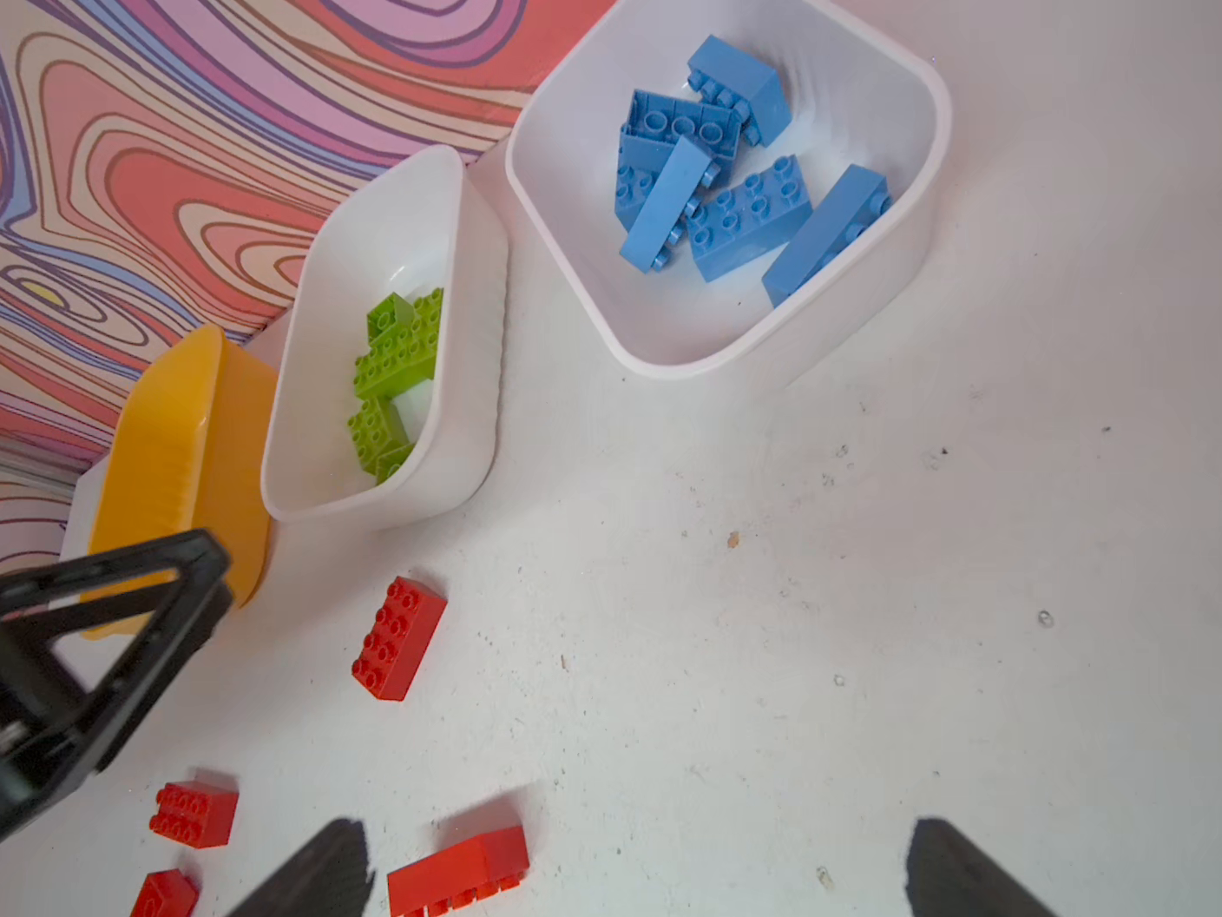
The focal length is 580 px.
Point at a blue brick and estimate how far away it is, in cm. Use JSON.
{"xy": [857, 201], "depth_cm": 26.4}
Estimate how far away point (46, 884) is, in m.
0.512
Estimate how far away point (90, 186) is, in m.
0.499
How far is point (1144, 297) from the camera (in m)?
0.229
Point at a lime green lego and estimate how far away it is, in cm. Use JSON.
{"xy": [382, 443], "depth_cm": 40.8}
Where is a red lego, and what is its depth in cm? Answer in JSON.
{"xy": [481, 866], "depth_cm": 26.8}
